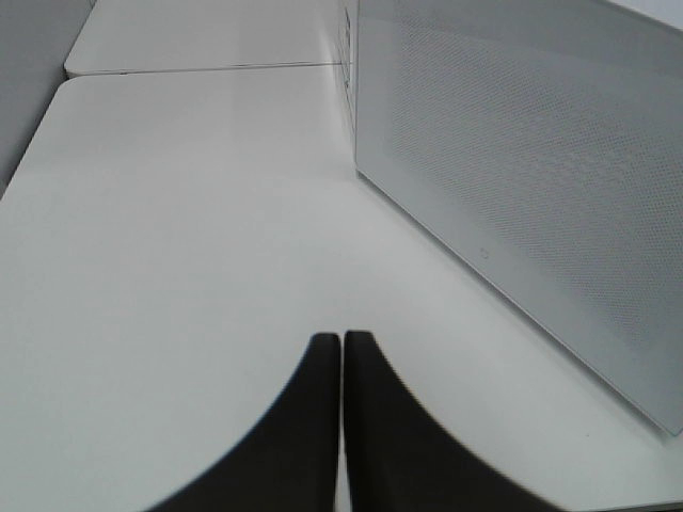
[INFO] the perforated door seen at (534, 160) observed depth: 0.344 meters
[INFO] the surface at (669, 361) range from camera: 0.324 meters
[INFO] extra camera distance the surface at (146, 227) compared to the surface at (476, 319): 0.073 meters
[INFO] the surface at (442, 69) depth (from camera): 0.378 meters
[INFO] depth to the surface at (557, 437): 0.363 meters
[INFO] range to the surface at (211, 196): 0.529 meters
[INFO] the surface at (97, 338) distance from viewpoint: 0.418 meters
